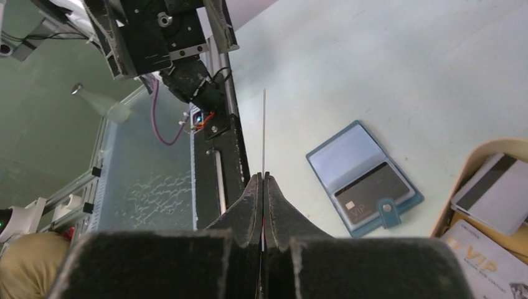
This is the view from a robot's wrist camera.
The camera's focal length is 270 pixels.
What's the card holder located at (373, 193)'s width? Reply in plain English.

Edge to edge, the card holder located at (373, 193) spans 4.0 in.

